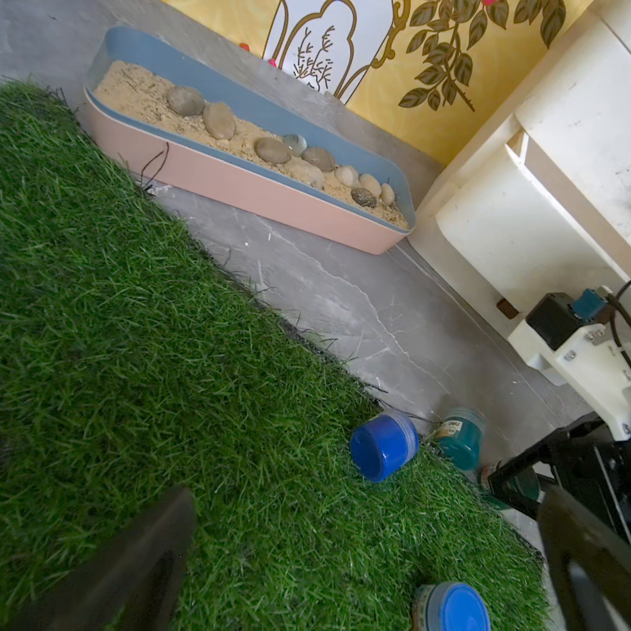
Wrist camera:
- What's the straight-line gap from fingertip to the blue paint can at column 384, row 441? I need it in millimeters. Leave out the unit.
= 124
